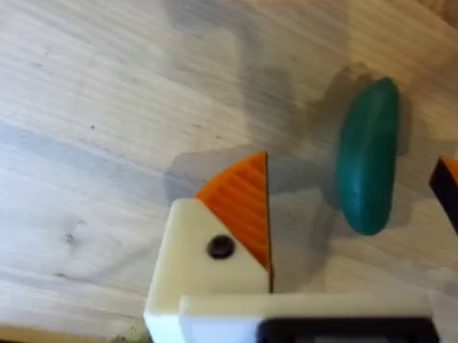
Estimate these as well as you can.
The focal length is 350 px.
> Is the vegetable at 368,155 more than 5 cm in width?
No
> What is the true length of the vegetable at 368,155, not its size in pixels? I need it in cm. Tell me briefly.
Around 8 cm, longest side.
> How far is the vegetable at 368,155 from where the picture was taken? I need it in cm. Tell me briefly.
Roughly 19 cm from the viewpoint.
